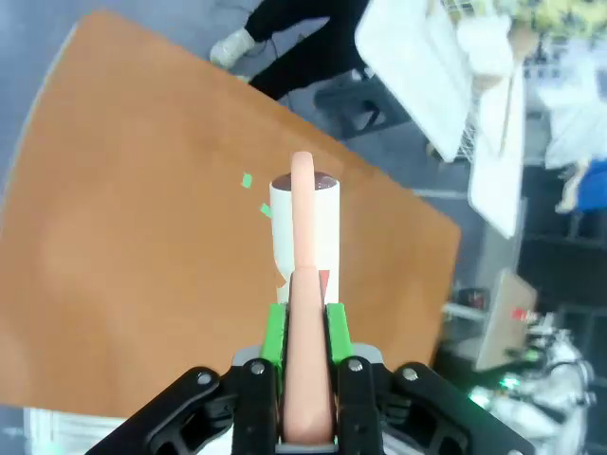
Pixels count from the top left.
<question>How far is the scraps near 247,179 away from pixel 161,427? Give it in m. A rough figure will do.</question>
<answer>Best guess: 0.51 m.</answer>
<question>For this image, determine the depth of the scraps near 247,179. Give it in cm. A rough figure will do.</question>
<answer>Depth: 57 cm.</answer>
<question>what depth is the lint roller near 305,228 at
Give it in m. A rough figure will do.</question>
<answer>0.15 m, roughly.</answer>
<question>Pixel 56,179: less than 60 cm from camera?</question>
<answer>yep</answer>
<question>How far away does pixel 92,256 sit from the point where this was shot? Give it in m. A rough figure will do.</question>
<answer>Roughly 0.42 m.</answer>
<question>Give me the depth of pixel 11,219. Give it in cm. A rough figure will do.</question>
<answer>I'd say 33 cm.</answer>
